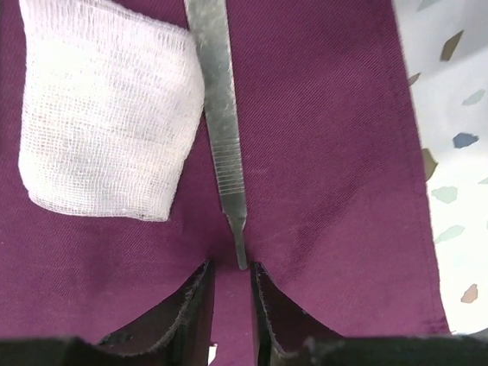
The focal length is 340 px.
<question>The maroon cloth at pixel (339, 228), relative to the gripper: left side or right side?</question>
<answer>Right</answer>
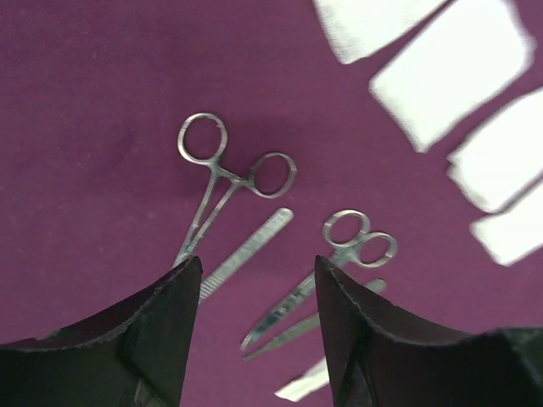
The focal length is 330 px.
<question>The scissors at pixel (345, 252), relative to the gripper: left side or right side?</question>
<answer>Right</answer>
